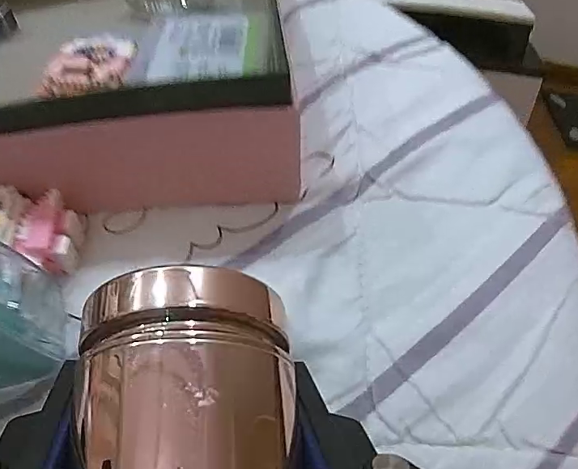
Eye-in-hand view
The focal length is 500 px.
* **depth of point <163, 338>:** 87 mm
* **point <363, 42> depth (from camera):** 266 mm
* **distance from point <128, 411> to point <163, 338>:** 15 mm
